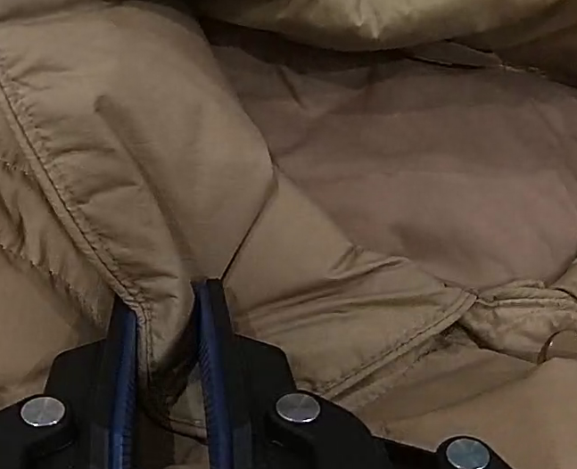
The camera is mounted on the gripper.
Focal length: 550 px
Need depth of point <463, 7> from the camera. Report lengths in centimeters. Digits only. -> 12.2
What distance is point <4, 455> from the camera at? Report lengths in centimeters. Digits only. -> 6.2
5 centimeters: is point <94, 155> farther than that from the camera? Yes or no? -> yes
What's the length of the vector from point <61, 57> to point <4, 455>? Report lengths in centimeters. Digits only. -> 7.7
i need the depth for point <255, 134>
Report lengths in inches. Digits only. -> 4.9
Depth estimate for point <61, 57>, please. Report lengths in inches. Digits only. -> 4.0
